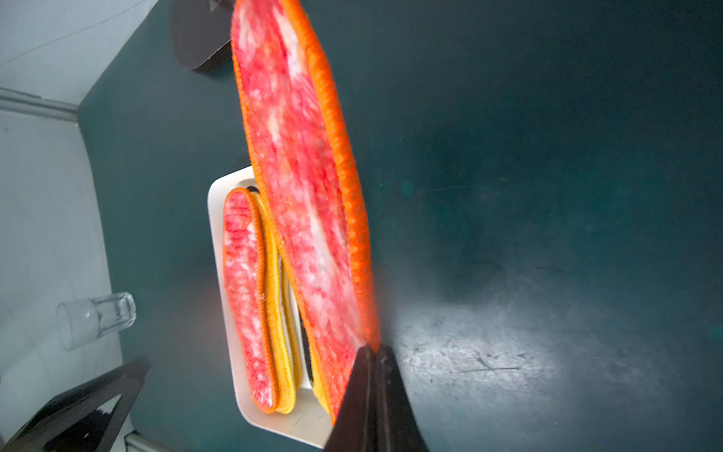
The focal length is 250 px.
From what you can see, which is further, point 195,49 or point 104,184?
point 104,184

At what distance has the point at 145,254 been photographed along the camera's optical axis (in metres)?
0.476

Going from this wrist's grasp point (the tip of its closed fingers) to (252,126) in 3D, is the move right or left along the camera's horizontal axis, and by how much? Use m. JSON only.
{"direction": "left", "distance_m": 0.059}

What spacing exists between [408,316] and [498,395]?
88 mm

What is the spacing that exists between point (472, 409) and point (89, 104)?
0.897 meters

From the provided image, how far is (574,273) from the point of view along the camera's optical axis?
17.6cm

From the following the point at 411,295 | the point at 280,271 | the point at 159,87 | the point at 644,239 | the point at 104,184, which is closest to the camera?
the point at 644,239

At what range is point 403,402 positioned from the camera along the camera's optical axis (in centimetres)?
6.8

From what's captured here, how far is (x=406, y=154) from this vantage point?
9.00 inches

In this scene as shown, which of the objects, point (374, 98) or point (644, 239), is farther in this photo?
point (374, 98)

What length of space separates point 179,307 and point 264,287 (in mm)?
262

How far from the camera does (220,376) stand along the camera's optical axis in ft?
1.249

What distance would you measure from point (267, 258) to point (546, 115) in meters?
0.274

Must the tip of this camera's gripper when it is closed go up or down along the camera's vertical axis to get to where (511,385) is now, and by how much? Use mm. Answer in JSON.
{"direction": "down", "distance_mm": 68}

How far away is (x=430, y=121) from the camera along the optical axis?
0.218 metres

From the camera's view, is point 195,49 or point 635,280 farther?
point 195,49

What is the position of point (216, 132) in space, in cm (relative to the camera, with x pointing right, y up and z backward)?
(-20.9, 11.8, -35.6)

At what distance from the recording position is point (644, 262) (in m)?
0.159

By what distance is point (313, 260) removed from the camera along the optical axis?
0.111 meters

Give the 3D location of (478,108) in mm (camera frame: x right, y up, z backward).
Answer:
(89, 83, -200)

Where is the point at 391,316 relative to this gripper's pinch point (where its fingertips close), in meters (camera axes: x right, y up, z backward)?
(0.021, -0.034, -0.149)

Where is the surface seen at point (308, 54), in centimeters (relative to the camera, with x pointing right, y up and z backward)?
(-1.9, 5.3, -8.6)

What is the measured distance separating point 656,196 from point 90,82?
36.47 inches

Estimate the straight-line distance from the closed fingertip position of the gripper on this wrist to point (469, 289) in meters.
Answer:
0.140

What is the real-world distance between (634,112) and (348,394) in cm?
22.3

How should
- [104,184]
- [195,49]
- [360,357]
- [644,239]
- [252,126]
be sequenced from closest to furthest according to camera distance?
[360,357]
[252,126]
[644,239]
[195,49]
[104,184]

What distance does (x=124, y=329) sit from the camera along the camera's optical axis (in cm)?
53.6
